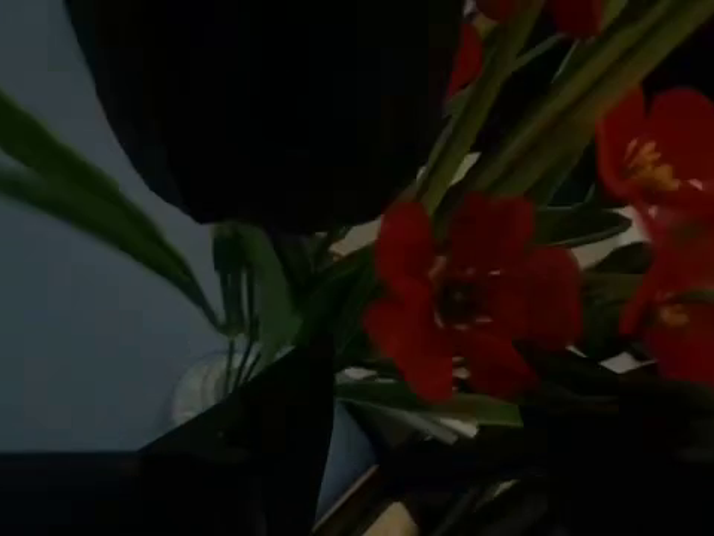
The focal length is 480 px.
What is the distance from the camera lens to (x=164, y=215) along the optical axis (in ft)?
1.222

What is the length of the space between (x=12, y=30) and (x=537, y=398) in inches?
18.64

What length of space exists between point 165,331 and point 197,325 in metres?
0.021

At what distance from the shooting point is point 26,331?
0.962 feet

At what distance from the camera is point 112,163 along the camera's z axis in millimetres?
374

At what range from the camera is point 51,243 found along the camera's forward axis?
324 mm

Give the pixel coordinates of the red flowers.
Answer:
(470,298)

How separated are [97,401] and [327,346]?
25.2 cm

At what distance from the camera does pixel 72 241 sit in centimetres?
33.1

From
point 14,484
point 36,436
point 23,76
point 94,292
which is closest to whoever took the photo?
point 14,484

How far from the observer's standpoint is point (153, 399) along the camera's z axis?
307mm

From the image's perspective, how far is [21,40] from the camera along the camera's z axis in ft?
1.272

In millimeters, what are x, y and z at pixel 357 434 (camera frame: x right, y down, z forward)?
(1, 121, 351)

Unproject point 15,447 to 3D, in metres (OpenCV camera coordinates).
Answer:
(-0.182, 0.096, 0.264)

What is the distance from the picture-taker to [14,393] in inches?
10.86

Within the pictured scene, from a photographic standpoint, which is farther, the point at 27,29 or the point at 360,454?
the point at 27,29

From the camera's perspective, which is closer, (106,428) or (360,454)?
(106,428)

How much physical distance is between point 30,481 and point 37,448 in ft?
0.944
